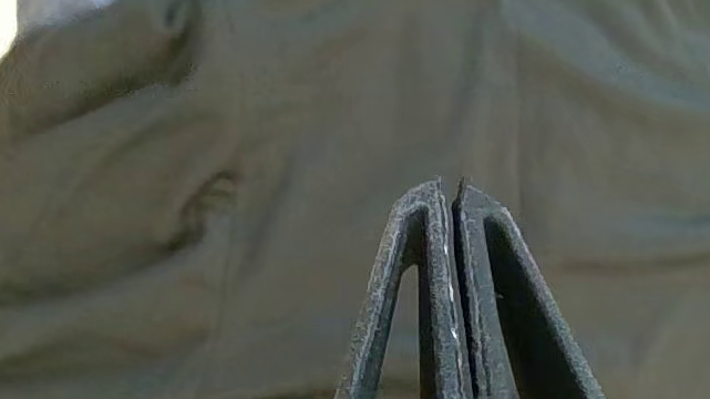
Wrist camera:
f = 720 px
> The shirt seen at (671,153) or the surface at (76,119): which one is nearer the camera?
surface at (76,119)
> Could you check if the surface at (429,104) is closer to the camera than 0.1 m? (yes/no)
no
> Distance of the surface at (490,161) from the lens? (in meters) Leave out the unit.
0.271
